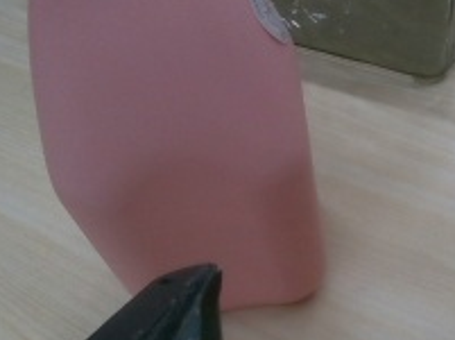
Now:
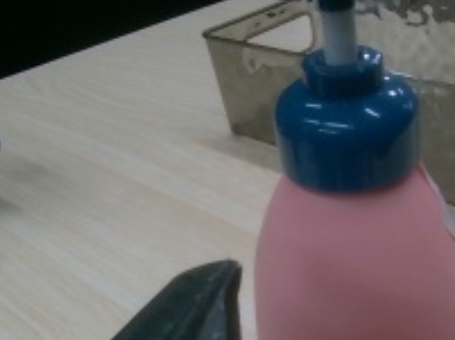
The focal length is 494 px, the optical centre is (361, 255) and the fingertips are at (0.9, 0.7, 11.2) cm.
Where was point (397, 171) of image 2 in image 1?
out of view
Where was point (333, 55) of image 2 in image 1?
out of view
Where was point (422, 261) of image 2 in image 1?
[226, 62]
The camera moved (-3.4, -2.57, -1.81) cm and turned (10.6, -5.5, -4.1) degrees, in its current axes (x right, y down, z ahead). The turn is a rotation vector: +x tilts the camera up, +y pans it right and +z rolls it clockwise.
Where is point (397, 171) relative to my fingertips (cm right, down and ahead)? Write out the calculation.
Same point in image 1: out of view, so can't triangulate
Depth ≈ 12.5 cm
Right of the camera = (x − centre x) × depth / focal length = (397 − 361) × 12.5 / 494 = 0.9 cm
Down from the camera = (y − centre y) × depth / focal length = (171 − 255) × 12.5 / 494 = -2.1 cm
Offset = (right, down, depth) − fingertips = (0.9, -2.1, 12.5) − (0.9, 0.7, 11.2) = (0.0, -2.8, 1.3) cm
Between the fingers? no
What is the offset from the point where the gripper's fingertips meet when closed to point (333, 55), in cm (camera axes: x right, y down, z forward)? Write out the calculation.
Same point in image 1: out of view, so can't triangulate
Depth ≈ 11.5 cm
Right of the camera = (x − centre x) × depth / focal length = (333 − 361) × 11.5 / 494 = -0.7 cm
Down from the camera = (y − centre y) × depth / focal length = (55 − 255) × 11.5 / 494 = -4.7 cm
Offset = (right, down, depth) − fingertips = (-0.7, -4.7, 11.5) − (0.9, 0.7, 11.2) = (-1.6, -5.4, 0.3) cm
Between the fingers? no
